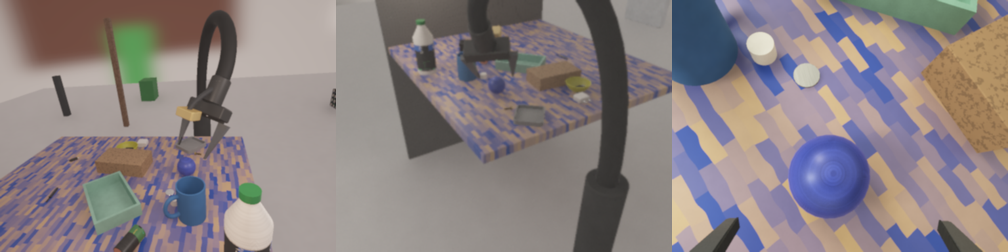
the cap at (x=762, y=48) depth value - 7in.
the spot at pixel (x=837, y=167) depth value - 5in.
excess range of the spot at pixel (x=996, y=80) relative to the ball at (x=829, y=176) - 2in.
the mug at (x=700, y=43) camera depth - 6in.
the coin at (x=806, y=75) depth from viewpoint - 8in.
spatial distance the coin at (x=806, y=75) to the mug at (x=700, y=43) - 3in.
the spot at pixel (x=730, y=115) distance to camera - 7in.
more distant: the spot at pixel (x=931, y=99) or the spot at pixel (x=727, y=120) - The spot at pixel (x=931, y=99).
